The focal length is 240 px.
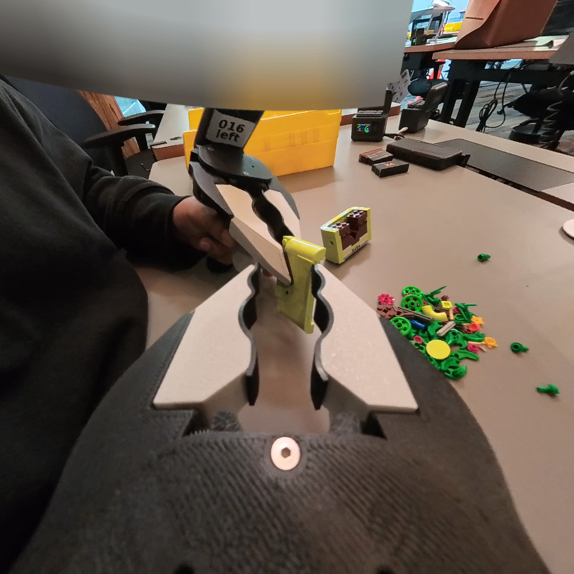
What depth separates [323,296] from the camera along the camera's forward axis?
104 mm

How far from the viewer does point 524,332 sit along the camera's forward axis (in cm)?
20.2

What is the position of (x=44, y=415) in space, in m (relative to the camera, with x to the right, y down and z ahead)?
(-0.143, 0.076, 0.142)

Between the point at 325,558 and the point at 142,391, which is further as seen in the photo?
the point at 142,391

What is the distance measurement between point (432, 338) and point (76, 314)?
0.289 m

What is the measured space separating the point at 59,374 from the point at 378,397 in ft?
0.661

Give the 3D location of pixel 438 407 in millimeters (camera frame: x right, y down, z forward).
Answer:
(39, 31, 62)

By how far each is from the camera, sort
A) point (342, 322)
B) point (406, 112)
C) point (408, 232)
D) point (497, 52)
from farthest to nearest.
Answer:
point (497, 52)
point (406, 112)
point (408, 232)
point (342, 322)

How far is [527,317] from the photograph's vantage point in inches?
8.31

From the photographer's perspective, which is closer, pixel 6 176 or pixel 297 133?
pixel 6 176

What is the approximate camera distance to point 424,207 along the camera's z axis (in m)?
0.356

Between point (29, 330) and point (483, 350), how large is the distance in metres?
0.327

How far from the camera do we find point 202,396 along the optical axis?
64 mm

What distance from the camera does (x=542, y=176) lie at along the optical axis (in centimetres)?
38.7

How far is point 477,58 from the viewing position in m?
1.446

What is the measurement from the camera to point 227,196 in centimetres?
19.0

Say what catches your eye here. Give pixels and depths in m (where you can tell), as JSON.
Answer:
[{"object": "black office chair", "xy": [124, 136], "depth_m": 0.808}, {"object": "dark mat", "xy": [512, 164], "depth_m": 0.426}, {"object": "wood-panelled wall", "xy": [99, 105]}, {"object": "yellow bin", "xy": [298, 140], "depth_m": 0.439}, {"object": "brown bag", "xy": [503, 18], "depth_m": 1.436}]

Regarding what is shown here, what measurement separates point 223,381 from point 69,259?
209 mm
